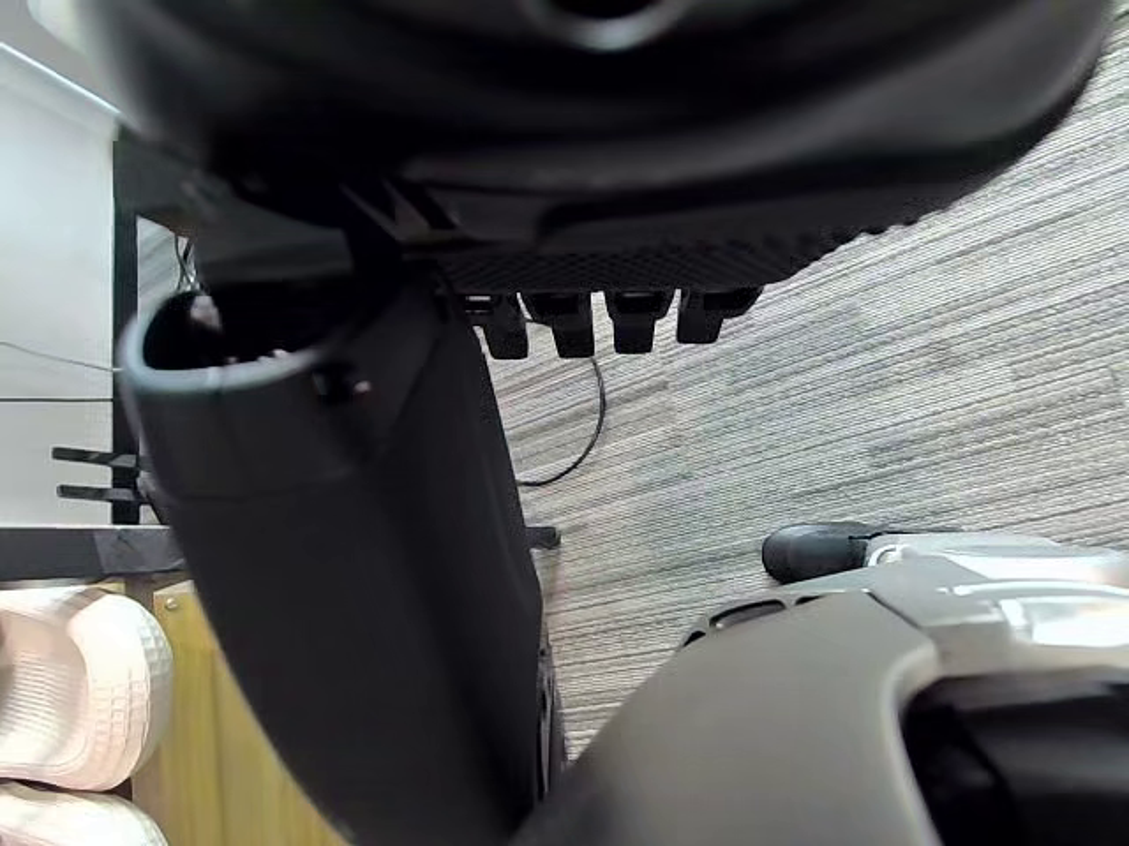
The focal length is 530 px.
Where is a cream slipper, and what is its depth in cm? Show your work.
Location: (83, 653)
Edge pixels: (85, 587), (85, 788)
Size in the image = 788 - 587 = 201 px
Physical size ~ 8.5 cm
Distance from the camera = focal length * physical size / size in the image = 530 * 8.5 / 201 = 22.4 cm
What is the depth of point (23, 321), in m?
0.964
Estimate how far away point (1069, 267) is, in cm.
48.2
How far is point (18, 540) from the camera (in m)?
0.234
